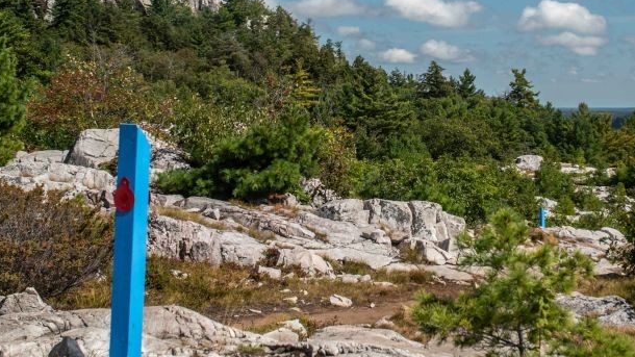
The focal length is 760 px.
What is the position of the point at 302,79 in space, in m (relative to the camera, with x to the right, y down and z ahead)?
(-1.12, -7.86, 60.03)

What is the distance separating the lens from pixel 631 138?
70.1m

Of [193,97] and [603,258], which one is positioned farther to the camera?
[193,97]

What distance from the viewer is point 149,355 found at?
6704 millimetres

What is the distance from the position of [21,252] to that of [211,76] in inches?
1896

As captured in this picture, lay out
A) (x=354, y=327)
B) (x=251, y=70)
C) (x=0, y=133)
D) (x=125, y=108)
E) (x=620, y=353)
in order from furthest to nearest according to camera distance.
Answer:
(x=251, y=70), (x=125, y=108), (x=0, y=133), (x=354, y=327), (x=620, y=353)

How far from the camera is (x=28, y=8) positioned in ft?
232

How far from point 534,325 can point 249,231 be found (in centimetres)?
1237

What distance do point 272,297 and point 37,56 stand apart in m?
44.4

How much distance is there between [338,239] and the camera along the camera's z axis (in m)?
19.6

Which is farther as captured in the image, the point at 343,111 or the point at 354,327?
the point at 343,111

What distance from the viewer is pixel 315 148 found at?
939 inches

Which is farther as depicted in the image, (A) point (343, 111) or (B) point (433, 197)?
(A) point (343, 111)

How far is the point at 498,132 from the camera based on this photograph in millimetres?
63438

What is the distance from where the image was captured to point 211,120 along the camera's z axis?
28.0 meters

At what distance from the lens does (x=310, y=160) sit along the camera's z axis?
2366cm

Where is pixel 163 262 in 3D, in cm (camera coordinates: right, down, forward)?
(-284, 156, 1461)

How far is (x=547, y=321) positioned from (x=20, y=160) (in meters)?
23.1

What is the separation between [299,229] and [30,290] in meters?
9.96

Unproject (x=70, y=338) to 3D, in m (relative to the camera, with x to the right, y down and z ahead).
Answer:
(-2.10, 1.36, 6.78)

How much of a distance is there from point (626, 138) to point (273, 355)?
6929 centimetres

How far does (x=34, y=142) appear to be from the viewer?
35.4 m

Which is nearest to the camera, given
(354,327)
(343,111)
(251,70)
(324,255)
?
(354,327)
